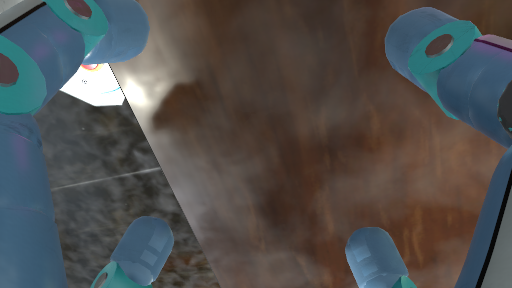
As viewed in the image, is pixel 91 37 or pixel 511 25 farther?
pixel 511 25

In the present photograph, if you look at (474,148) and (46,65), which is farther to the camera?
(474,148)

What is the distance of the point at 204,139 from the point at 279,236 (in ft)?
0.269

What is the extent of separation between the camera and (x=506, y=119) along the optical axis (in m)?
0.061

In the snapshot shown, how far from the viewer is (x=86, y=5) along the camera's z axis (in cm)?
8.7

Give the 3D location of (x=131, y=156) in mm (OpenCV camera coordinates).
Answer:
(-329, 33, 1202)

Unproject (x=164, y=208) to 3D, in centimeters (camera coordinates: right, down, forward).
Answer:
(-26.3, 18.6, 130.8)

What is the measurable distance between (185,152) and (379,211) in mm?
115

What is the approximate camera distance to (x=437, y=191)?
0.821ft

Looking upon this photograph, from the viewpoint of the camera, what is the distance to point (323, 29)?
7.83 inches

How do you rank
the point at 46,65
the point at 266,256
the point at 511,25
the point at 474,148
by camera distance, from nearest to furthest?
the point at 46,65 < the point at 511,25 < the point at 474,148 < the point at 266,256

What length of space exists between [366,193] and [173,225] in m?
1.156

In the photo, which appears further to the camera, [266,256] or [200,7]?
[266,256]

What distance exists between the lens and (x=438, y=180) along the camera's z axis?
24.6 cm

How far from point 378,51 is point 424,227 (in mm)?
119

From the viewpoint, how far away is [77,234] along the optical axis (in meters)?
1.388

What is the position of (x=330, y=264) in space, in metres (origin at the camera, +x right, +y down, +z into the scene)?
(0.047, 0.077, 0.289)

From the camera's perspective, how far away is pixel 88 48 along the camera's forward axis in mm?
87

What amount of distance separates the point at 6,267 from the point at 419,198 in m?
0.238

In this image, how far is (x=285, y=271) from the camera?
29.5 centimetres

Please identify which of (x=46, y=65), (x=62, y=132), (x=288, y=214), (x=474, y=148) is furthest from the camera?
(x=62, y=132)

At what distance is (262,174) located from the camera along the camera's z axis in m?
0.248

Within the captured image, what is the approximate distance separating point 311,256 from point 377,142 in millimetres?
93
